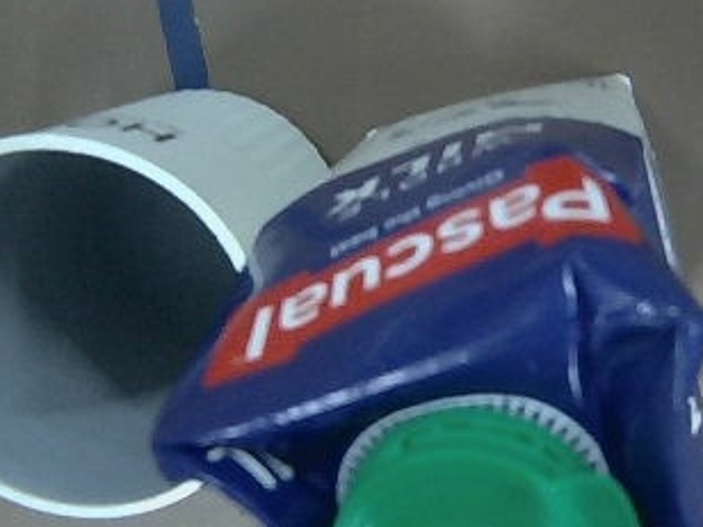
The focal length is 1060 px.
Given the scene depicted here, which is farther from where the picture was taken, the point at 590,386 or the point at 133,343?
the point at 133,343

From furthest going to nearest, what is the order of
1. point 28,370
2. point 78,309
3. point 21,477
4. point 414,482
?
point 78,309 → point 28,370 → point 21,477 → point 414,482

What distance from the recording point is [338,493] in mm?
121

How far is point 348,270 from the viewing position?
0.459 ft

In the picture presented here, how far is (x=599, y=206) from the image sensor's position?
0.411 feet

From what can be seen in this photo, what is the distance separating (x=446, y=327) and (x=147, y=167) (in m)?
0.111

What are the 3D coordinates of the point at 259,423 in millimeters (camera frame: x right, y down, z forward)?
(-10, 18, 121)

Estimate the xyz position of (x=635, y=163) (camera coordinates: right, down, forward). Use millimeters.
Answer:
(42, -15, 155)

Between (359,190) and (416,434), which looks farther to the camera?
(359,190)

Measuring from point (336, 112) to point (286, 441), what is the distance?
18.8 centimetres

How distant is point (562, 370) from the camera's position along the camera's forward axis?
114mm

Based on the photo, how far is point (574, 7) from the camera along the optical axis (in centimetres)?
27.8

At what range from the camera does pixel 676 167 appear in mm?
285

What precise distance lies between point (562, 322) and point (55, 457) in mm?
167

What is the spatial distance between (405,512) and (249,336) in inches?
1.41

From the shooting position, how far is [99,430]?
265 millimetres

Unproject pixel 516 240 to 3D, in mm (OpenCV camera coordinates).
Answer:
(20, -3, 124)

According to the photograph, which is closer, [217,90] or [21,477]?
[21,477]

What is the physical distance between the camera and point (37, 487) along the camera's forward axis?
0.241 meters

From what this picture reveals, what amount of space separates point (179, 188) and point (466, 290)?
0.106 meters

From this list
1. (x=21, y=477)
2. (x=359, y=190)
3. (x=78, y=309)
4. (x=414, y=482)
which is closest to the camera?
(x=414, y=482)

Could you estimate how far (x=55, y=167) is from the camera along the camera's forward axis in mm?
278

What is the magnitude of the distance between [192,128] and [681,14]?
130 millimetres
